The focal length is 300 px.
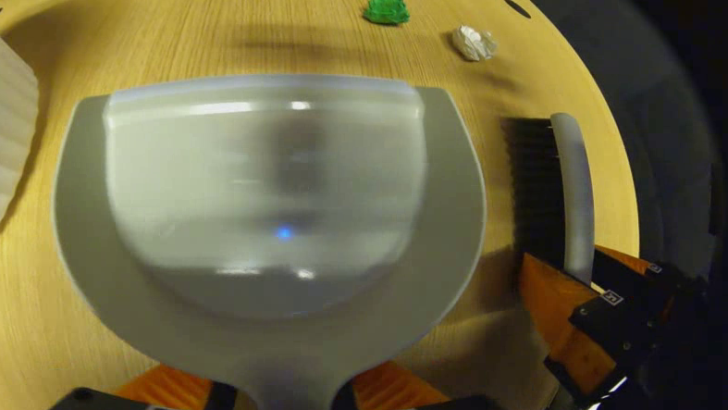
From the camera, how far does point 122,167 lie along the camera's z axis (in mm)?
116

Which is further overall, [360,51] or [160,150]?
[360,51]

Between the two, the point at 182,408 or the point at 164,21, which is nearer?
the point at 182,408

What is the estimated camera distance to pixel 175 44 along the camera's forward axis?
0.16 metres

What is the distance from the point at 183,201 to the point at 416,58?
226mm

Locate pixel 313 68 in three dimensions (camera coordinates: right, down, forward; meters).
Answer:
(-0.030, -0.113, 0.193)

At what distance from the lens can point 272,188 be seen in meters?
0.14

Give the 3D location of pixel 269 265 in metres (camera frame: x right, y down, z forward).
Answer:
(-0.046, 0.034, 0.137)

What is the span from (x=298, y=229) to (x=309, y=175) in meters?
0.03

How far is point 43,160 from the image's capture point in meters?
0.11

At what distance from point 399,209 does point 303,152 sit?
0.203ft

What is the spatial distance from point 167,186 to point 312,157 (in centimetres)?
7.8

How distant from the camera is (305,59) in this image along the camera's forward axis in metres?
0.19

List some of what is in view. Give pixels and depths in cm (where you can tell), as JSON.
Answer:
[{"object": "white scrap", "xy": [472, 43]}, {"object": "green scrap", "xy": [387, 10]}, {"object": "broom", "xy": [570, 178]}, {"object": "pale grey dustpan", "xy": [259, 187], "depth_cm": 14.2}]

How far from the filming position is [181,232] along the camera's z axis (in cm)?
12.5

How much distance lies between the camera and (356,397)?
8.0 centimetres

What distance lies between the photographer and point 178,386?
0.223 ft
